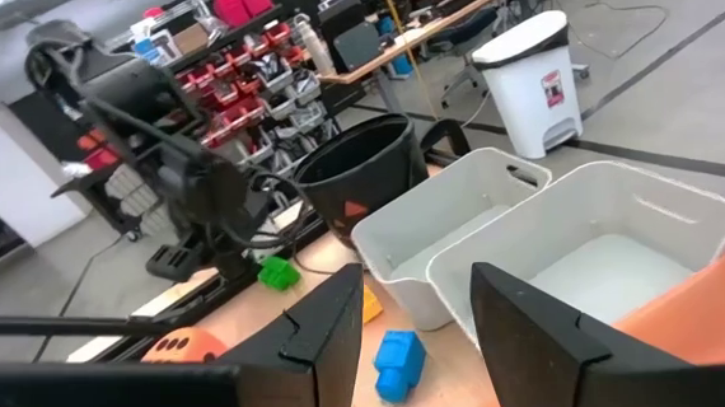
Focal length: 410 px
Of the spot at <350, 179> and the spot at <644, 282>, the more remote from the camera is the spot at <350, 179>.
The depth gap between the spot at <640, 391> and the farther spot at <36, 73> is forty-five centimetres.
Measured from the camera, the spot at <598, 307> is thirty-four centimetres away.
The depth of the spot at <522, 232> is thirty-eight centimetres.
The spot at <644, 282> and the spot at <598, 307> sit about four centimetres from each other.
